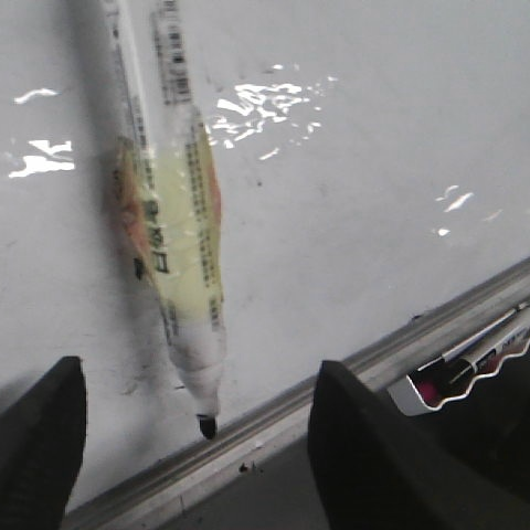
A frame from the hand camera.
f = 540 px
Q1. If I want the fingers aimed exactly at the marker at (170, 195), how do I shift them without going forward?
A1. 7 mm left and 38 mm up to line up with the marker at (170, 195).

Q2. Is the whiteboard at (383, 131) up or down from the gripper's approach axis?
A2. In the tool frame, pointing straight at the whiteboard at (383, 131) requires the gripper to move up.

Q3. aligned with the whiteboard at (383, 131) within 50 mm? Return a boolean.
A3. False

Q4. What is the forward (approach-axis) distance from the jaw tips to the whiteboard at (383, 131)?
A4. About 103 mm, forward only.

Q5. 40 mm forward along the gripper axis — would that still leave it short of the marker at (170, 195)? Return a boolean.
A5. False

